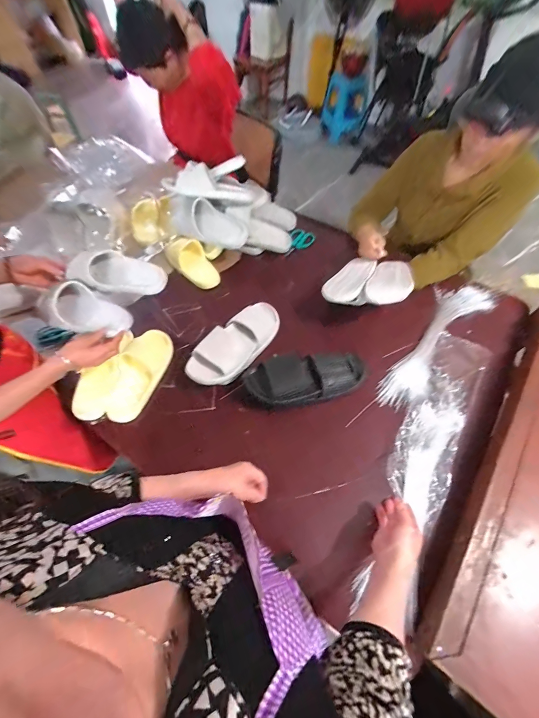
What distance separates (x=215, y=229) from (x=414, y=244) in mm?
674

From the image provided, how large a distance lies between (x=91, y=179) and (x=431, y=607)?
1.43 meters

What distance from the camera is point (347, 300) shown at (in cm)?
77.9

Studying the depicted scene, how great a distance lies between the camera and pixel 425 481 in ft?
2.08

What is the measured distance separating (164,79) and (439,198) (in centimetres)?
112.9

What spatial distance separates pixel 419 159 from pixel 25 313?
1282 millimetres

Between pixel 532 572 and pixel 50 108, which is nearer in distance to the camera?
pixel 532 572

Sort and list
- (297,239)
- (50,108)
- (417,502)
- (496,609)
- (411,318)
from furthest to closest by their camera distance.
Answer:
(50,108)
(297,239)
(411,318)
(417,502)
(496,609)

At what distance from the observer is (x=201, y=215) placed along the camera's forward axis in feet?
3.05

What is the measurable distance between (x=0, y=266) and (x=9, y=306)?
0.24m

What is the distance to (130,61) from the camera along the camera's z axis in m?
1.06

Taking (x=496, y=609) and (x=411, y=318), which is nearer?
(x=496, y=609)

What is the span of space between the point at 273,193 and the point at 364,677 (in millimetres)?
1827

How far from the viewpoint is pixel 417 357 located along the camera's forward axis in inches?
30.92

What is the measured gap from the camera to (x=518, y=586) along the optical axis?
48.6 cm

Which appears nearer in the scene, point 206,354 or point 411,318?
point 206,354

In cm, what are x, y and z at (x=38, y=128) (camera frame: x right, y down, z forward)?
(-83.3, -83.0, 109.3)

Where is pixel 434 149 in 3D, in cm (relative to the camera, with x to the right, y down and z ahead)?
(49.8, -63.3, 91.6)

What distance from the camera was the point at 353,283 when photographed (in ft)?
2.60

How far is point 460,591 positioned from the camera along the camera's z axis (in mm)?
488

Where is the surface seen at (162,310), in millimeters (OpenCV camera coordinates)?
(-322, -147, 917)

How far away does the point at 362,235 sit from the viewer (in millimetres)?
908

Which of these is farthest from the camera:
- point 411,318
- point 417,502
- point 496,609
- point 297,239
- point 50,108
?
point 50,108
